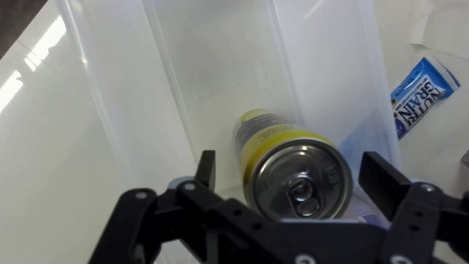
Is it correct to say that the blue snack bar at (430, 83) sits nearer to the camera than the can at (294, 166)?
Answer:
no
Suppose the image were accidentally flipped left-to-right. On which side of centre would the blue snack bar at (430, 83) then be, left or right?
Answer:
left
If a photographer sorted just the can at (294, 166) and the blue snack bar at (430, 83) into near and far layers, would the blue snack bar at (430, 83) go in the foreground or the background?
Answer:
the background
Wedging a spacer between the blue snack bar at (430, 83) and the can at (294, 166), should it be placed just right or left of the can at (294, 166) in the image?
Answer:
right
